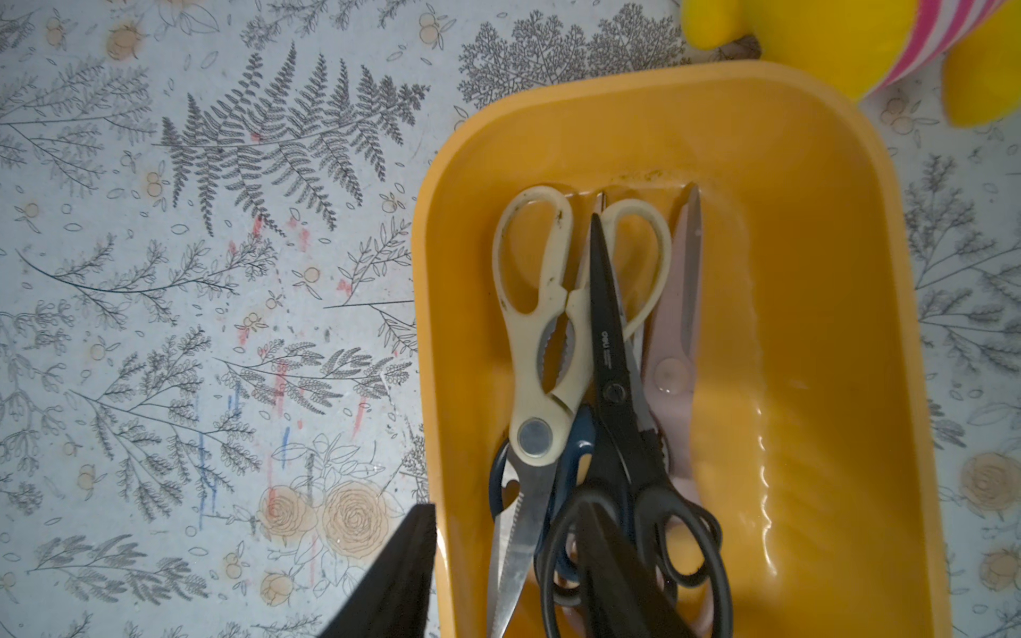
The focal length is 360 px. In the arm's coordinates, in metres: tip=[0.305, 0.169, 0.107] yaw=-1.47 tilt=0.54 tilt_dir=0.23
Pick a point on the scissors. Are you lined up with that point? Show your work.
Scissors: pixel (544, 410)
Where the gripper would land: (518, 453)
Offset right in the image ~ 0.011 m
Offset up in the image ~ 0.018 m
Image right, in the arm's axes = (cos(yaw), sin(yaw)) = (cos(-1.47), sin(-1.47)) = (0.101, -0.995)
Image up, in the arm's axes = (-sin(yaw), cos(yaw)) = (0.995, 0.101)
Move = offset right * image right + offset up * image up = 0.011 * (0.101, -0.995) + 0.018 * (0.995, 0.101) = (0.019, -0.009) m
New position = tip + move = (0.305, 0.169) + (0.019, -0.009) = (0.324, 0.160) m
Length of the move = sqrt(0.019**2 + (-0.009)**2) = 0.021 m
Lined up (within 0.02 m)? 0.021 >= 0.02, so no
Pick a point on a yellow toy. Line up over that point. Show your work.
Yellow toy: pixel (859, 43)
Where the gripper would land: (518, 453)
Offset right in the image ~ 0.120 m
Offset up in the image ~ 0.143 m
Image right, in the arm's axes = (cos(yaw), sin(yaw)) = (cos(-1.47), sin(-1.47)) = (0.101, -0.995)
Image up, in the arm's axes = (-sin(yaw), cos(yaw)) = (0.995, 0.101)
Move = offset right * image right + offset up * image up = 0.120 * (0.101, -0.995) + 0.143 * (0.995, 0.101) = (0.154, -0.105) m
New position = tip + move = (0.305, 0.169) + (0.154, -0.105) = (0.459, 0.064) m
Length of the move = sqrt(0.154**2 + (-0.105)**2) = 0.186 m
Lined up already (within 0.02 m)? 0.186 >= 0.02, so no
